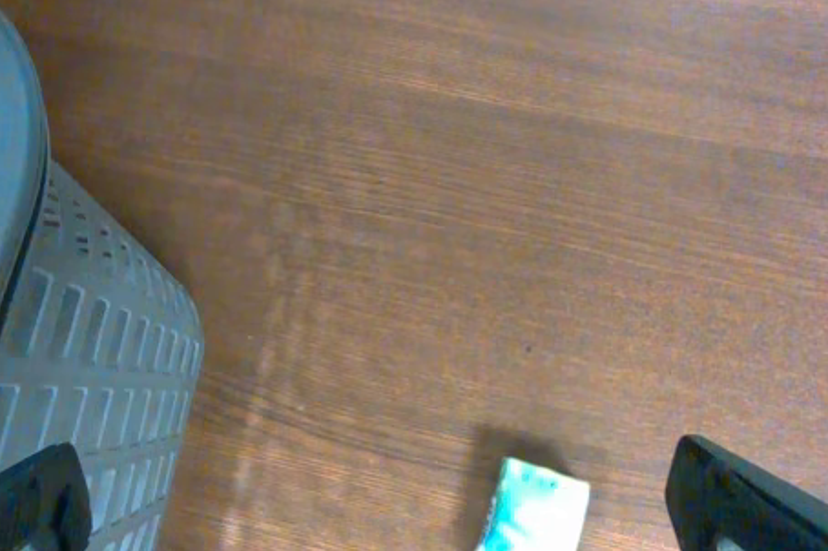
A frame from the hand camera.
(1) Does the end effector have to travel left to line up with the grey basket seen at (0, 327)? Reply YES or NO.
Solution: YES
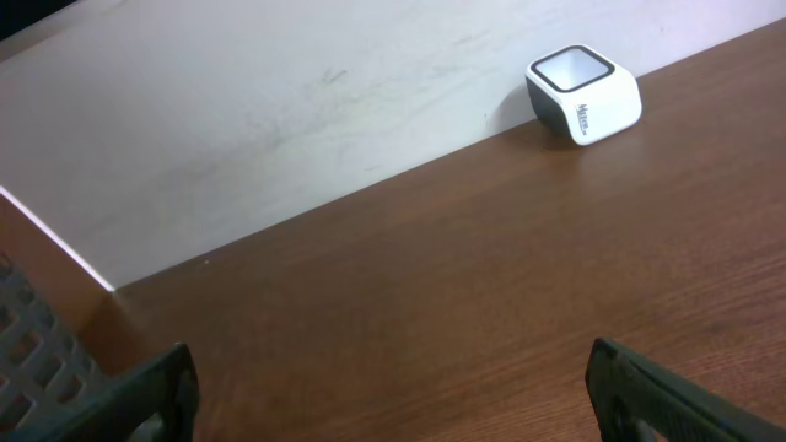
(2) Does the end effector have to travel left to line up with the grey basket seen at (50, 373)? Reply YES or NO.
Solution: YES
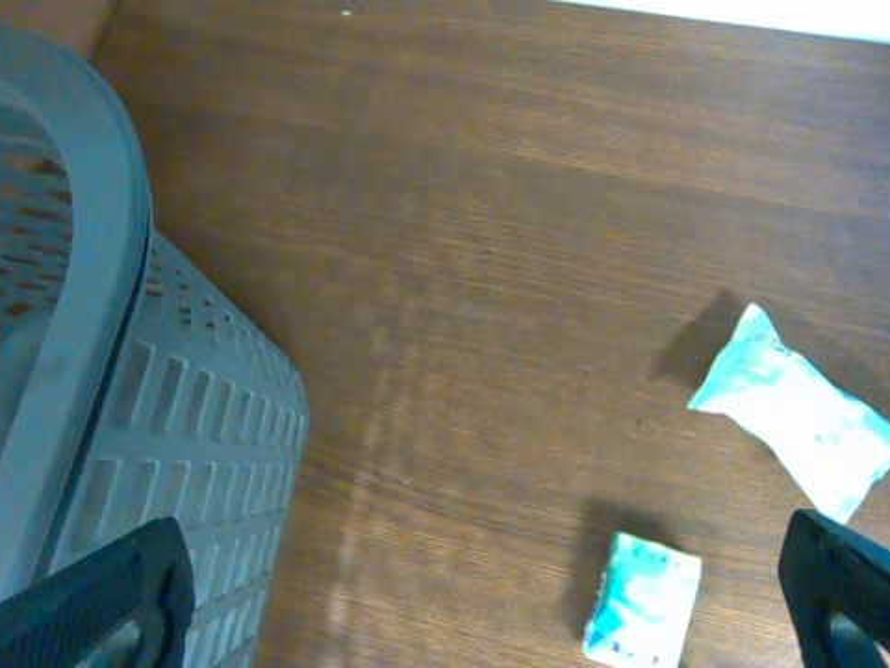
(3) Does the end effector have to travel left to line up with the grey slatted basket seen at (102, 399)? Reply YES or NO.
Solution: YES
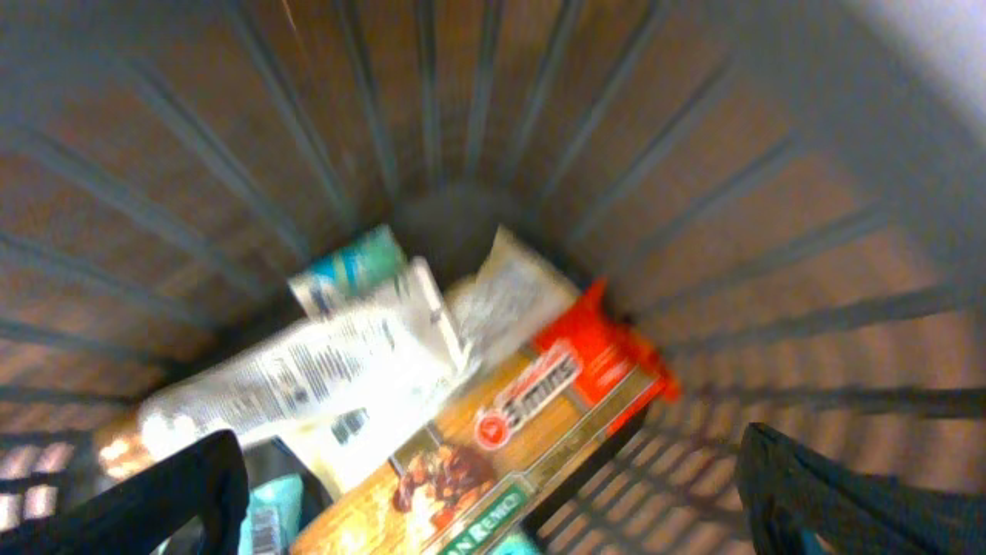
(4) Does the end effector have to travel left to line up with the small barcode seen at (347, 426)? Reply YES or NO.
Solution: YES
